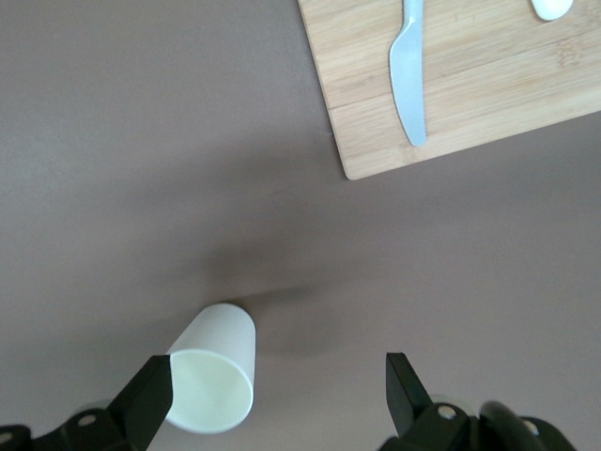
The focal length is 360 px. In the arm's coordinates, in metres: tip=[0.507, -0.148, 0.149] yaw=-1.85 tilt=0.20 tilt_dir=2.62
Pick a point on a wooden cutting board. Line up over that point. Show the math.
Wooden cutting board: at (508, 72)
Going straight down, the gripper lands at: (296, 241)
Offset right in the picture ≈ 0.154 m
Offset up in the picture ≈ 0.131 m
Picture right, in the arm's axes = (cos(yaw), sin(yaw)) = (cos(-1.85), sin(-1.85)) = (-0.276, -0.961)
Picture up, in the arm's axes = (-sin(yaw), cos(yaw)) = (0.961, -0.276)
Move = offset right × picture right + offset up × picture up = 0.154 × (-0.276, -0.961) + 0.131 × (0.961, -0.276) = (0.083, -0.184) m
New position = tip + move = (0.507, -0.148) + (0.083, -0.184) = (0.590, -0.332) m
Length of the move = √(0.083² + (-0.184)²) = 0.202 m
Already lined up (within 0.02 m)? 0.202 ≥ 0.02, so no
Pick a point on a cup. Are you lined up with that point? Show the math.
Cup: at (211, 359)
Going straight down, the gripper lands at: (296, 241)
Offset right in the picture ≈ -0.063 m
Offset up in the picture ≈ -0.072 m
Picture right, in the arm's axes = (cos(yaw), sin(yaw)) = (cos(-1.85), sin(-1.85)) = (-0.276, -0.961)
Picture up, in the arm's axes = (-sin(yaw), cos(yaw)) = (0.961, -0.276)
Move = offset right × picture right + offset up × picture up = -0.063 × (-0.276, -0.961) + (-0.072) × (0.961, -0.276) = (-0.052, 0.080) m
New position = tip + move = (0.507, -0.148) + (-0.052, 0.080) = (0.455, -0.068) m
Length of the move = √((-0.052)² + 0.080²) = 0.095 m
Lined up (within 0.02 m)? 0.095 ≥ 0.02, so no
